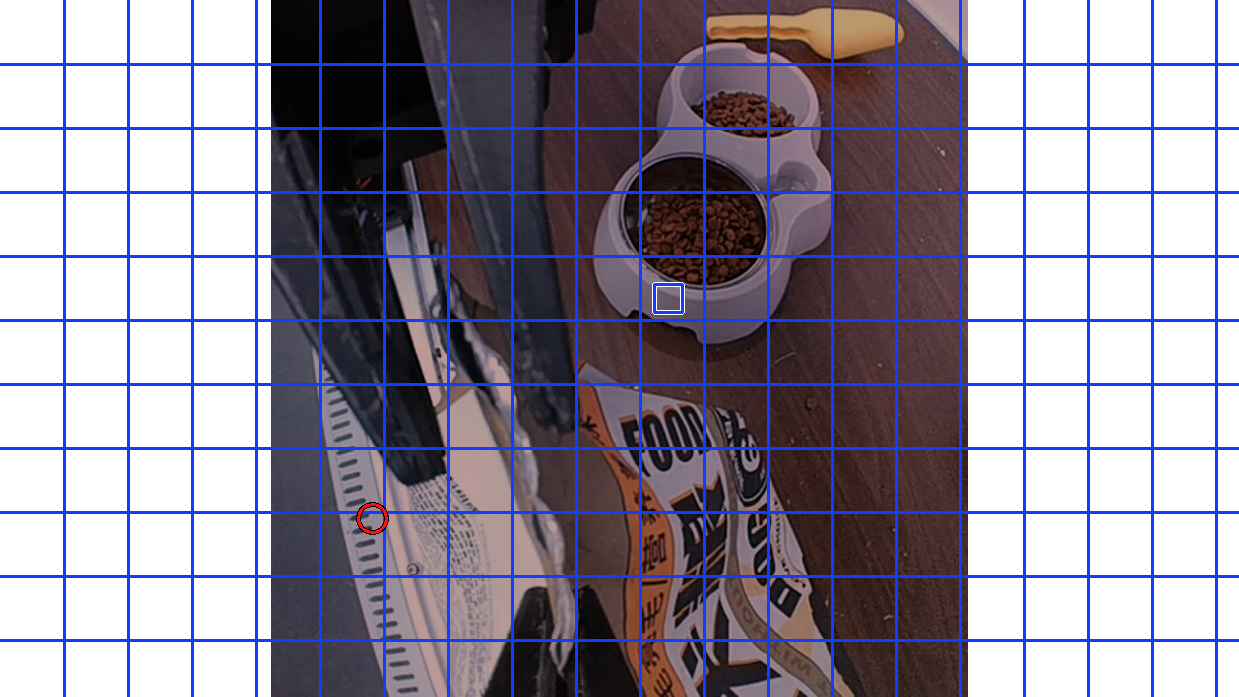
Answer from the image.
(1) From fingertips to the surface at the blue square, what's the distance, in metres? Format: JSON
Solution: {"value_m": 0.282}
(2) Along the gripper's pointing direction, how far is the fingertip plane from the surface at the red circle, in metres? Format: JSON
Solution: {"value_m": 0.215}
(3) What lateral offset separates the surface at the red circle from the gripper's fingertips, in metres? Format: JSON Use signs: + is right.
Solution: {"right_m": -0.144}
